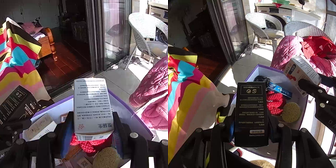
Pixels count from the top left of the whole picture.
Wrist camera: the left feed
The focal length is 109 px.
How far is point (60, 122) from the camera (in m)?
0.371
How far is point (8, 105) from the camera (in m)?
0.120
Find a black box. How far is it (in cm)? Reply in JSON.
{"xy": [16, 106], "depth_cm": 12.0}
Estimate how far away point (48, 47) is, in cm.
147.2
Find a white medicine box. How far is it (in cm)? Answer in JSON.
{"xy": [92, 106], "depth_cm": 11.0}
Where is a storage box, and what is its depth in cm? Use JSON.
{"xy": [130, 108], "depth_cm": 28.1}
